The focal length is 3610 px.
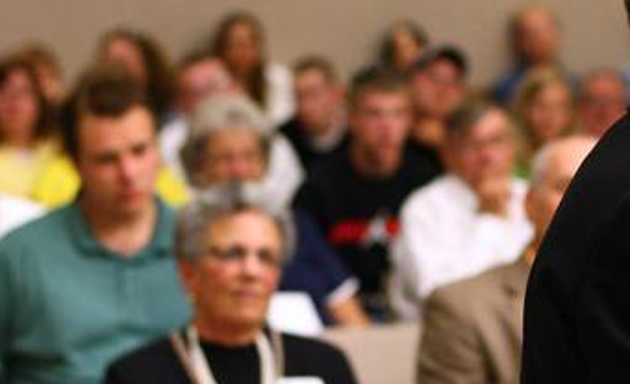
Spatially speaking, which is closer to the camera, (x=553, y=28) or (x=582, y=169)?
(x=582, y=169)

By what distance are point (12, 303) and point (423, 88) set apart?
7177 millimetres

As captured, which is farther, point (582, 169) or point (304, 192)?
point (304, 192)

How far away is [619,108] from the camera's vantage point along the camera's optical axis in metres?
14.9

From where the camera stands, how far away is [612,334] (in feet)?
9.25

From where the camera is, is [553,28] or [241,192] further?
[553,28]

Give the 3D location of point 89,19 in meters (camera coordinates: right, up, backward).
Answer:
(-1.13, 0.87, -18.25)

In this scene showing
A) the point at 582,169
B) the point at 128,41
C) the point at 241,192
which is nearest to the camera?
the point at 582,169

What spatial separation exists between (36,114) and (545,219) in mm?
6628

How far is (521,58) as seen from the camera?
19.7 metres

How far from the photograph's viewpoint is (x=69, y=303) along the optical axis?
8.09 metres

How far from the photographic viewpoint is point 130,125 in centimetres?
836

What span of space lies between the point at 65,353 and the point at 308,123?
7.87 meters

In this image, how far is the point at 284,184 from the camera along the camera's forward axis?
14048 mm

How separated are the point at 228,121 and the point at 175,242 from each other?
3.23 m

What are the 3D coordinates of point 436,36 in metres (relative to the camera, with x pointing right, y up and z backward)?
(0.66, 0.85, -19.64)

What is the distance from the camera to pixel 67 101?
892 centimetres

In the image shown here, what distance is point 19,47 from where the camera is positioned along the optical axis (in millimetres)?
16857

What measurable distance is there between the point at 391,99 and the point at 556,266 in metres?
9.89

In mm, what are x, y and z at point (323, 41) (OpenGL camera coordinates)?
(44, 792, -19079)

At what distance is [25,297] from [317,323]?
2.86 ft

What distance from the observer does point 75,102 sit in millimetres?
8727

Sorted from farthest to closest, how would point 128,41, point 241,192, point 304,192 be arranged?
point 128,41 > point 304,192 > point 241,192
